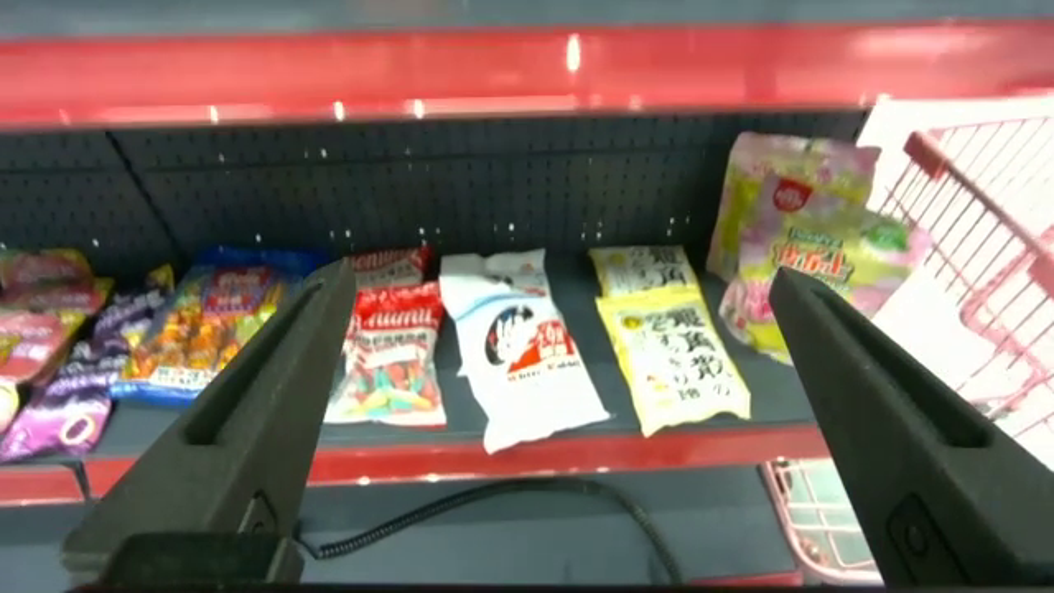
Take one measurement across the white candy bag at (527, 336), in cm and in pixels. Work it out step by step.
Real size ≈ 11.1 cm
Edges: (462, 358), (564, 325)
Size in pixels = √((564 - 462)² + (358 - 325)²) = 107 px
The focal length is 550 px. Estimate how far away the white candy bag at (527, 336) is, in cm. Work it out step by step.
Depth = focal length · real size / size in pixels = 550 · 11.1 / 107 = 57.1 cm
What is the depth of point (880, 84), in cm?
27.7
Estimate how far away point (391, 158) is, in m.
0.608
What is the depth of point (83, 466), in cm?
52.8
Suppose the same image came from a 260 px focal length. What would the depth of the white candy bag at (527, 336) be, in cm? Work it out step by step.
Depth = focal length · real size / size in pixels = 260 · 11.1 / 107 = 27.0 cm
